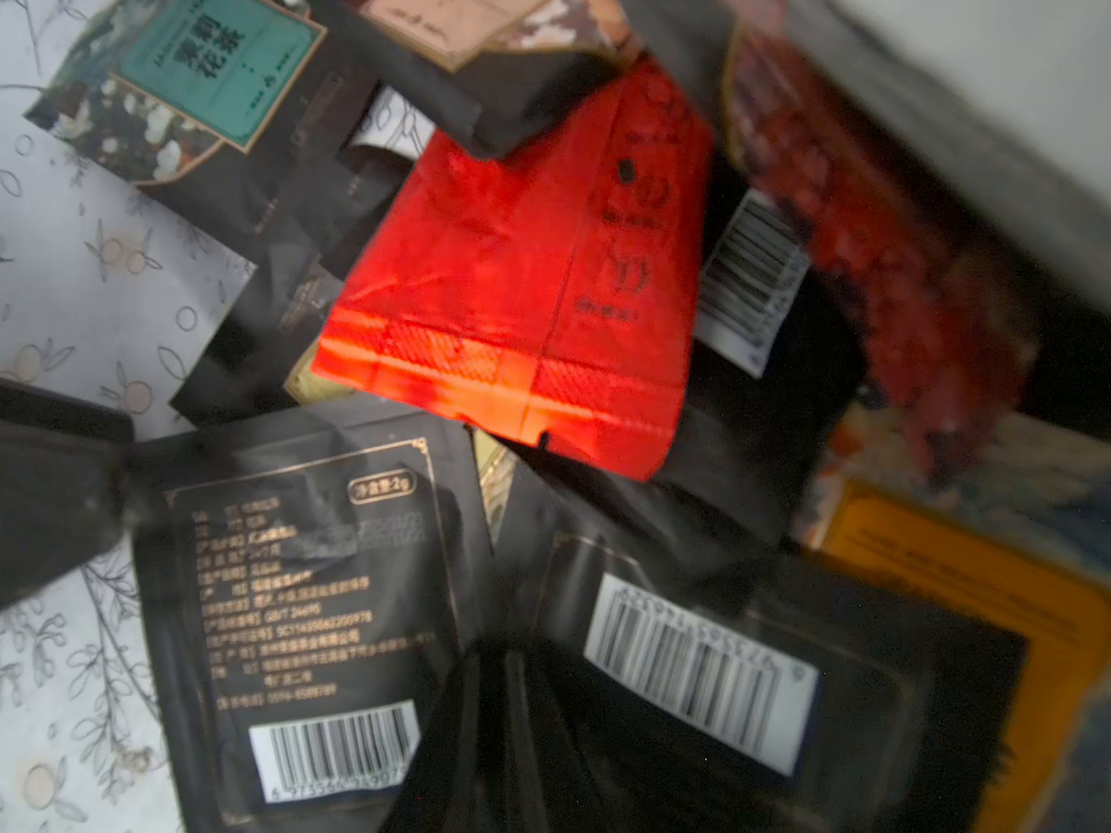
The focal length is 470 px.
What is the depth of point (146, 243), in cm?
12.7
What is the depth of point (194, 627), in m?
0.101
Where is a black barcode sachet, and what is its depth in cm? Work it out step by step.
Pixel: (724, 683)
Endpoints: (678, 717), (719, 625)
Size in the image = √((719 − 678)² + (717 − 625)²) = 101 px
Real size ≈ 1.6 cm
Depth = focal length × real size / size in the image = 470 × 1.6 / 101 = 7.4 cm
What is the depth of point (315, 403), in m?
0.101
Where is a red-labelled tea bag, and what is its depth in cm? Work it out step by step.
Pixel: (515, 311)
Endpoints: (484, 428), (588, 100)
Size in the image = √((588 − 484)² + (428 − 100)²) = 344 px
Real size ≈ 5.4 cm
Depth = focal length × real size / size in the image = 470 × 5.4 / 344 = 7.4 cm
